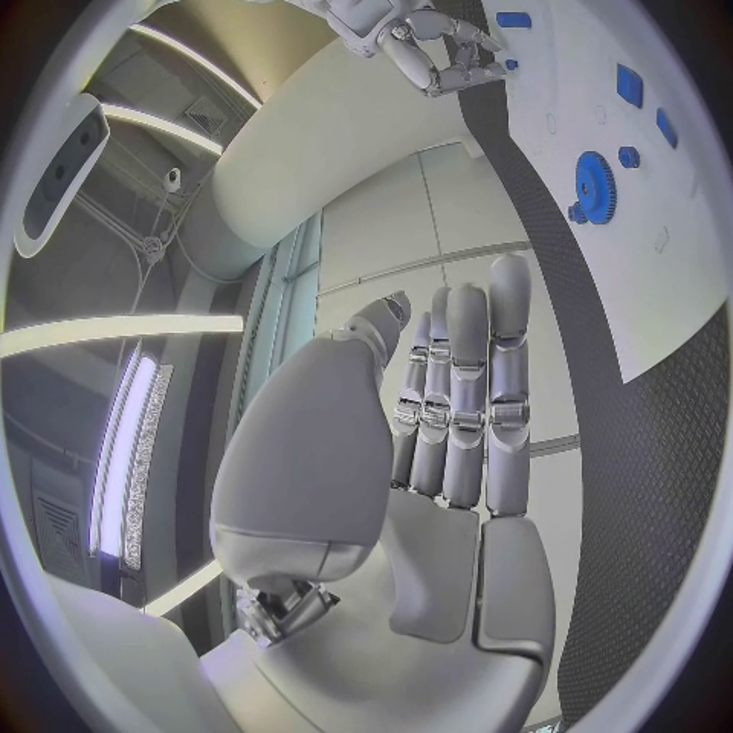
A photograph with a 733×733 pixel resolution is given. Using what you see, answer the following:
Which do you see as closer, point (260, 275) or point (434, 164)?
point (434, 164)

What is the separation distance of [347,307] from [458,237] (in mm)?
822

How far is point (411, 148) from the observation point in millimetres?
856

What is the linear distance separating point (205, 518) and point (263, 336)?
1.489m

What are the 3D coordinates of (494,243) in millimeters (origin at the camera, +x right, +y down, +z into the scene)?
(695, -565, 970)

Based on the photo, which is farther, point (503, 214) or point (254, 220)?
point (254, 220)

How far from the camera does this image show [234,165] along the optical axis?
2.934ft

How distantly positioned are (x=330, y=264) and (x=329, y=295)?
0.755ft

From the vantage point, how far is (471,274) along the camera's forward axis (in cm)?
103.6

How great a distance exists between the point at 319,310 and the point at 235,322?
0.679m

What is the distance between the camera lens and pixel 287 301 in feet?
6.857

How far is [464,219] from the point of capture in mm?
1056

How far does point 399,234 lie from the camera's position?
4.204ft

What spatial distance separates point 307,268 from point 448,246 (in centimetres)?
146.5

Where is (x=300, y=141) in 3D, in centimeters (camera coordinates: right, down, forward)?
(-37.7, -98.2, 82.8)

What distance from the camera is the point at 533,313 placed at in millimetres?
877

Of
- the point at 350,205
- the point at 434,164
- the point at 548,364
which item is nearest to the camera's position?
the point at 548,364

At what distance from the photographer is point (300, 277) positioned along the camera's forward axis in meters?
2.069

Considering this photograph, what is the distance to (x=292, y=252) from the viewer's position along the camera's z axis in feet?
7.182

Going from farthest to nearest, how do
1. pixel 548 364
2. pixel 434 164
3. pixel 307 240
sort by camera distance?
pixel 307 240 > pixel 434 164 > pixel 548 364

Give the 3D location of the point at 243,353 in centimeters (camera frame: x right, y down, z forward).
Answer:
(-110.1, -10.8, 161.6)

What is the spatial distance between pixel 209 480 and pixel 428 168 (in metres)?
2.604
